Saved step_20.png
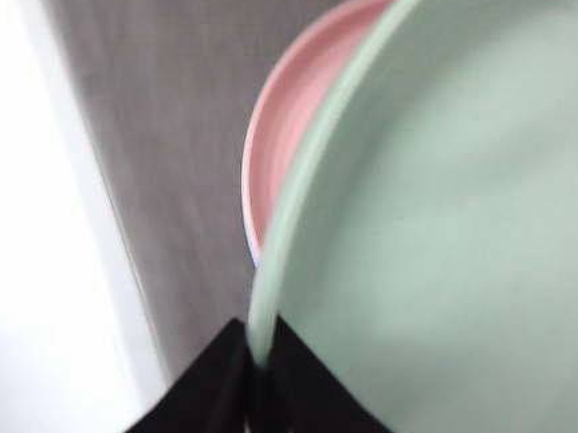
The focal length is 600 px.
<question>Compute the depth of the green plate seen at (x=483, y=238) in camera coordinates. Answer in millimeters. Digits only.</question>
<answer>162</answer>
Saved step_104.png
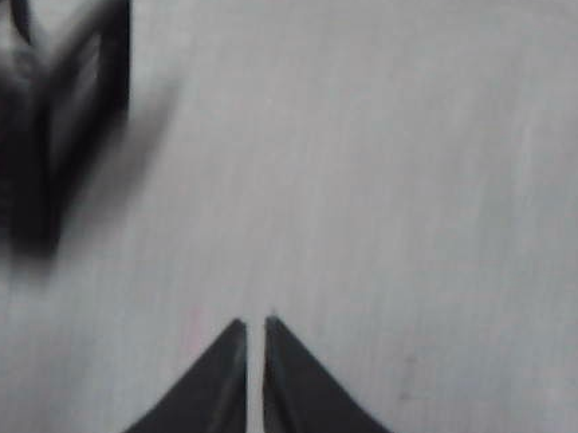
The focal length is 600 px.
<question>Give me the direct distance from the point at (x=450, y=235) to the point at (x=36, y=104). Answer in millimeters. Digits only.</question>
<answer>216</answer>
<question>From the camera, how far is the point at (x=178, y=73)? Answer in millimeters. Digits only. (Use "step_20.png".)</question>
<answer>304</answer>
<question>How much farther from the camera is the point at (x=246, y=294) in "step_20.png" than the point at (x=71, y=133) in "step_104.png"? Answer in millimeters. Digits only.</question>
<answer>41</answer>
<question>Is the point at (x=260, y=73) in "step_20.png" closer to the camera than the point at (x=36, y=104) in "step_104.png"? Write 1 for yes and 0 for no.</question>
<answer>0</answer>
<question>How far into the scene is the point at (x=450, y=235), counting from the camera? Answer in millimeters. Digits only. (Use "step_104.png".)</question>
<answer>326</answer>
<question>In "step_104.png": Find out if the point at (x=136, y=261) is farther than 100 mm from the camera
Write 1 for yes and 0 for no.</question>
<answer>1</answer>
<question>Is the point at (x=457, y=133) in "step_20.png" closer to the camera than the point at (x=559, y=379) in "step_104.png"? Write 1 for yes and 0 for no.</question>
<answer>1</answer>
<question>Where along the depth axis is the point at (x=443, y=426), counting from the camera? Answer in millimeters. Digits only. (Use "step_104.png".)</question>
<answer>239</answer>
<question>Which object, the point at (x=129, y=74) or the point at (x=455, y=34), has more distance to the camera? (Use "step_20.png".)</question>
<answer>point at (x=129, y=74)</answer>
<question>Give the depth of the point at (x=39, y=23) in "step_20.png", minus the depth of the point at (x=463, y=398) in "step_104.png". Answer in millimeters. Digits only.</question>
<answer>45</answer>
